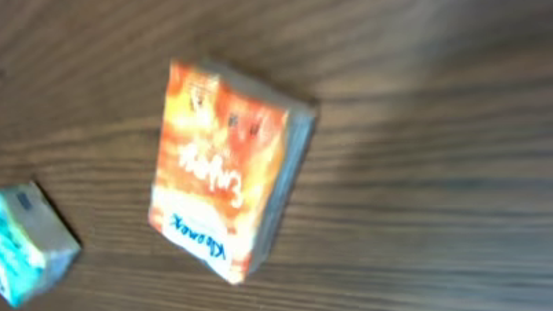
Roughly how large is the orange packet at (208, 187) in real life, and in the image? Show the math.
Actual size ≈ 7.5 cm
Edges: (186, 250), (249, 76)
Size in the image = sqrt((249 - 186)^2 + (250 - 76)^2) = 185 px
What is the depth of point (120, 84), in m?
0.212
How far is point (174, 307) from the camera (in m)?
0.249
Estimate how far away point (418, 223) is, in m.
0.162
